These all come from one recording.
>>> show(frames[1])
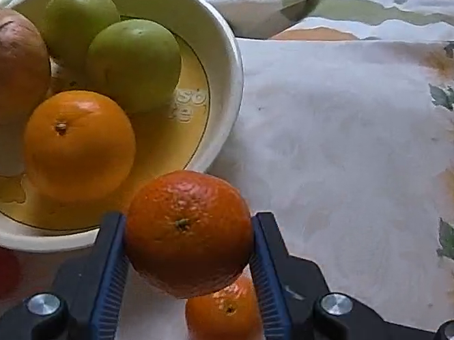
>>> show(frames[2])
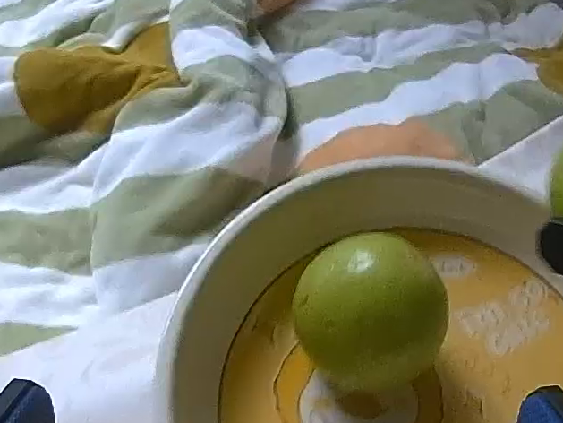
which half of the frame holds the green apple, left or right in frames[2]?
right
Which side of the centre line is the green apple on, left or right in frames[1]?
left
